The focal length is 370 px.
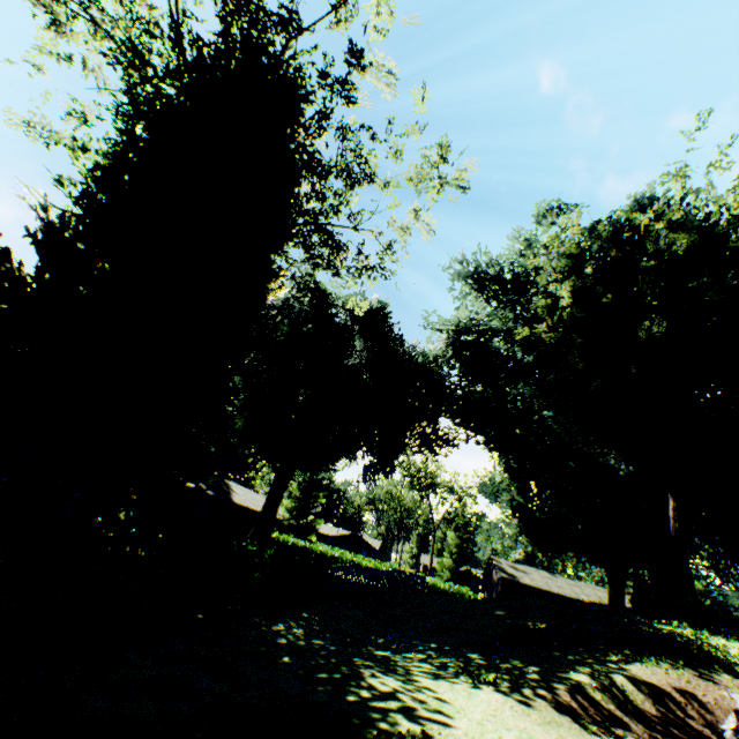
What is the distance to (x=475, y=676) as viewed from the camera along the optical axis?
8.09 metres

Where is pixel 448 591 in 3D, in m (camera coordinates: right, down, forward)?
(7.97, 22.39, 37.22)

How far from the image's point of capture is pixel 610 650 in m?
11.5

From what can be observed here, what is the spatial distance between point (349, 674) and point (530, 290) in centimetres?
3107

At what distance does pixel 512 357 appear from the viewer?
29.0 meters

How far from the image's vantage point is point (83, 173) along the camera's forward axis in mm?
14102

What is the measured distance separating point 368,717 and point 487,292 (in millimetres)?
32418

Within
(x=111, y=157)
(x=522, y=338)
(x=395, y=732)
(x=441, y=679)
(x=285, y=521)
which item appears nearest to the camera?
(x=395, y=732)

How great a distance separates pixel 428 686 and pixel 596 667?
18.9 feet

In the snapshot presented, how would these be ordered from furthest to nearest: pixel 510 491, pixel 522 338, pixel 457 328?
1. pixel 510 491
2. pixel 457 328
3. pixel 522 338

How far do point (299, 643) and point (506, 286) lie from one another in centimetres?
2825

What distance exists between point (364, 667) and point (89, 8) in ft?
63.2

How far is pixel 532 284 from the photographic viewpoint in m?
30.4

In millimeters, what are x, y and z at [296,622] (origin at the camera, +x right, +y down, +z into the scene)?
(-2406, 8317, 12125)

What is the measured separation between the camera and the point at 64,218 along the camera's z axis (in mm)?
10734

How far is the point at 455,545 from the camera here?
67312 mm

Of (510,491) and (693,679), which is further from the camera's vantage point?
(510,491)

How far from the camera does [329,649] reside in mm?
9562

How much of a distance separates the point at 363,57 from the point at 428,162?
3460 millimetres

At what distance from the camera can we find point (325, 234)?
40.4ft

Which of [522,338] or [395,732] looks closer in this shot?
[395,732]

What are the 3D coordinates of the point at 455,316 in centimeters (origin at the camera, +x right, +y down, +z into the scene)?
(690, -422, 2966)
